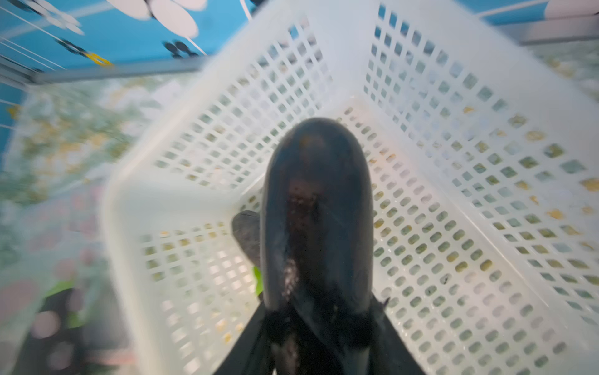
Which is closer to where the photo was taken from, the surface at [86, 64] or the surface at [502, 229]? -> the surface at [502, 229]
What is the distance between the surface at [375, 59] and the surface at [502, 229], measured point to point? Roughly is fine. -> 17 cm
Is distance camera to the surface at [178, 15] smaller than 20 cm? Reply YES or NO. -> NO
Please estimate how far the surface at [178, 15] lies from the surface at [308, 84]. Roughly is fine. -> 24 cm
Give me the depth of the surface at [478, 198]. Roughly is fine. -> 17 cm
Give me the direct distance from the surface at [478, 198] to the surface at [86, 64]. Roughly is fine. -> 59 cm
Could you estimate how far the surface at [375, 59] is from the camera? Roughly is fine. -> 18 cm
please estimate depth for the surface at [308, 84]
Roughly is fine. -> 20 cm
